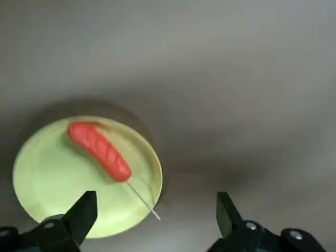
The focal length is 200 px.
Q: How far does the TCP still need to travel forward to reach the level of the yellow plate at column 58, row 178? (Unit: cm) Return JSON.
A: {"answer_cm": 11.2}
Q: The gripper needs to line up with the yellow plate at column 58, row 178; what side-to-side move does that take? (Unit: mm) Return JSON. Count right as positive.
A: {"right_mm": -144}
